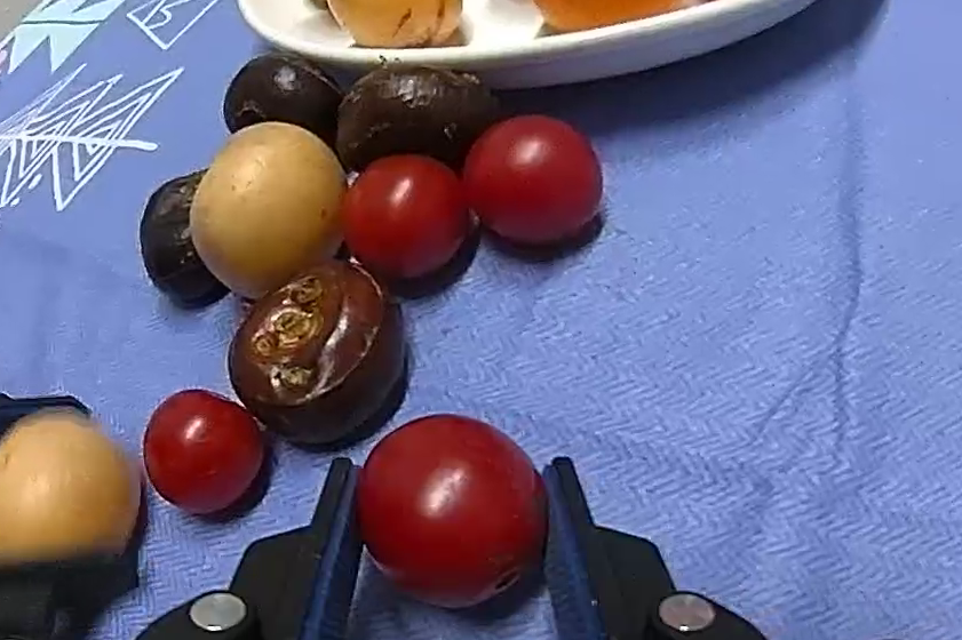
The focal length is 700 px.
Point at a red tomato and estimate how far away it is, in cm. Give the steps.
Pixel: (448, 495)
Opposite edges: (401, 426), (500, 591)
Apparent span = √((500 - 401)² + (591 - 426)²) = 192 px
Actual span ≈ 3.1 cm
Depth = focal length × actual span / apparent span = 700 × 3.1 / 192 = 11.3 cm
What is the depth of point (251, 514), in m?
0.15
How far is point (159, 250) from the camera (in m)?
0.19
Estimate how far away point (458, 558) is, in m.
0.10
